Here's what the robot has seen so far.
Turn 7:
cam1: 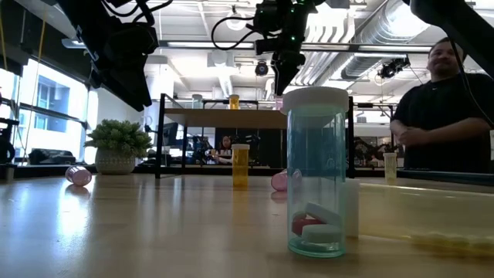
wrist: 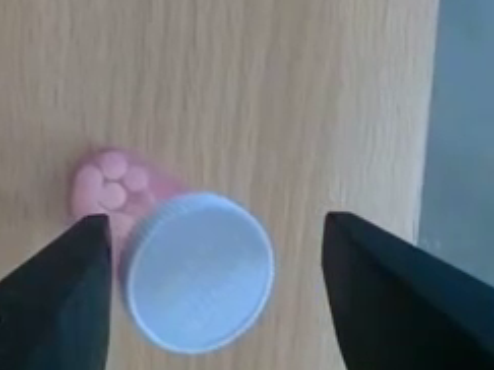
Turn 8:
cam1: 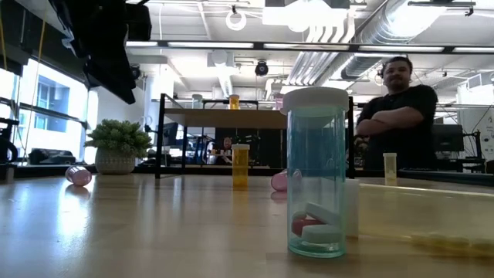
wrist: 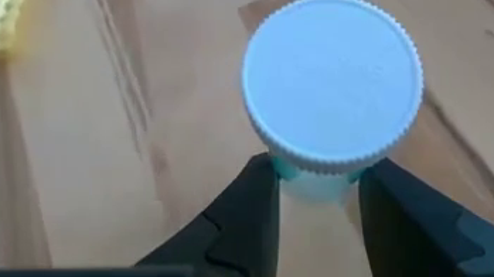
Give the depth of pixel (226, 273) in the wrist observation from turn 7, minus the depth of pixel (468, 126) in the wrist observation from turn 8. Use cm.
-2.6 cm
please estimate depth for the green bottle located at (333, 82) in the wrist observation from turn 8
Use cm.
6.6 cm
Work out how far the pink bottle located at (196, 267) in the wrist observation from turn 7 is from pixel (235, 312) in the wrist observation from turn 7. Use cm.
1.1 cm
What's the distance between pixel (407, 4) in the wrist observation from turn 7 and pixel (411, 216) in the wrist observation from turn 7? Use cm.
6.2 cm
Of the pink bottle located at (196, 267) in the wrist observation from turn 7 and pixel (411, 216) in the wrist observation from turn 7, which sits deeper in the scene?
Pixel (411, 216) in the wrist observation from turn 7
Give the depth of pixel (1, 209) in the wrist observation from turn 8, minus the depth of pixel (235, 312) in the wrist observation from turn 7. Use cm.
4.8 cm
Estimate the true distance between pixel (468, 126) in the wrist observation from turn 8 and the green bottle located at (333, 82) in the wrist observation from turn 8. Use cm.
9.2 cm
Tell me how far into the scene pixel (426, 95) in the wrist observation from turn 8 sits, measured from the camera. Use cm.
14.4 cm
